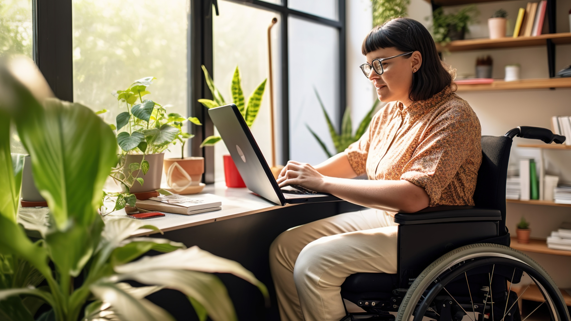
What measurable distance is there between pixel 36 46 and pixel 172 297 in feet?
3.29

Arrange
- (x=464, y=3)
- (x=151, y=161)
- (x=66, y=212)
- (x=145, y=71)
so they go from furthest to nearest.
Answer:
(x=464, y=3)
(x=145, y=71)
(x=151, y=161)
(x=66, y=212)

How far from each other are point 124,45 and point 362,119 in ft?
5.83

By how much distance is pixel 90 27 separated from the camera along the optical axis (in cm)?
177

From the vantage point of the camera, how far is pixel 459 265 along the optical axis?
4.22 ft

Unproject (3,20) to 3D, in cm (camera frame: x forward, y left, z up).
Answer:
(149, 95, 47)

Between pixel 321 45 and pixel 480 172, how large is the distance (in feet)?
6.07

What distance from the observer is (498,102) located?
2915 millimetres

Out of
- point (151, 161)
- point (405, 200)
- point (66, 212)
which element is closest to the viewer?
point (66, 212)

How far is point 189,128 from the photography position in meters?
2.17

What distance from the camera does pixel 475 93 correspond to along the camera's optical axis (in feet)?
9.79

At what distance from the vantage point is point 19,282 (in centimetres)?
96

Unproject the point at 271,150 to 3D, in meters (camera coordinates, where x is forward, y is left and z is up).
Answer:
(2.30, 0.07, 0.05)

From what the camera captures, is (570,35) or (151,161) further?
(570,35)

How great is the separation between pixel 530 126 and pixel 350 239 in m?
1.43

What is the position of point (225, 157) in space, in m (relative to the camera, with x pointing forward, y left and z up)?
(2.10, 0.28, 0.01)

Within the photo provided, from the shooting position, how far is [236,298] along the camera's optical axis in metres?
1.75

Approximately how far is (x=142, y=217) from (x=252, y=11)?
5.01 feet

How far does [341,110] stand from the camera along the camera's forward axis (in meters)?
3.29

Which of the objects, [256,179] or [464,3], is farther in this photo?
[464,3]

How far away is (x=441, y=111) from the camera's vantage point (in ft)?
4.83

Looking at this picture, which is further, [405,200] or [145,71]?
[145,71]

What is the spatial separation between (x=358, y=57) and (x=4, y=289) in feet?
9.31
